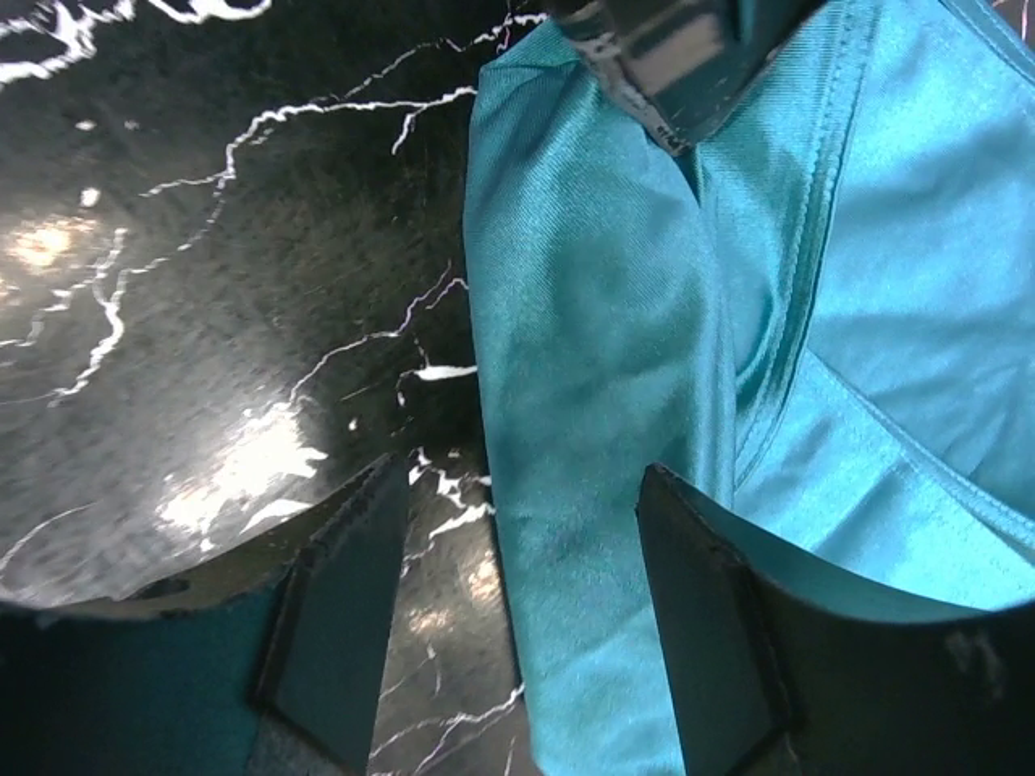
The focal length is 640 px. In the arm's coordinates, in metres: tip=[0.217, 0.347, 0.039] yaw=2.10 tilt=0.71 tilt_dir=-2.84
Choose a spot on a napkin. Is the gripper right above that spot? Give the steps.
Napkin: at (597, 404)
Spot straight below the gripper: (506, 460)
Gap right in the image: about 0.022 m
Gap up in the image: about 0.015 m
Image right, in the arm's axes = (cos(yaw), sin(yaw)) = (cos(2.10), sin(2.10)) = (-0.505, 0.863)
Image up, in the arm's axes = (-sin(yaw), cos(yaw)) = (-0.863, -0.505)
Move = gap right * image right + gap up * image up = 0.022 * (-0.505, 0.863) + 0.015 * (-0.863, -0.505) = (-0.024, 0.011) m
Goal = tip + move = (0.217, 0.347) + (-0.024, 0.011) = (0.193, 0.358) m
Distance to move = sqrt((-0.024)^2 + 0.011^2) = 0.026 m
Lined up (within 0.02 m)? 0.026 >= 0.02, so no
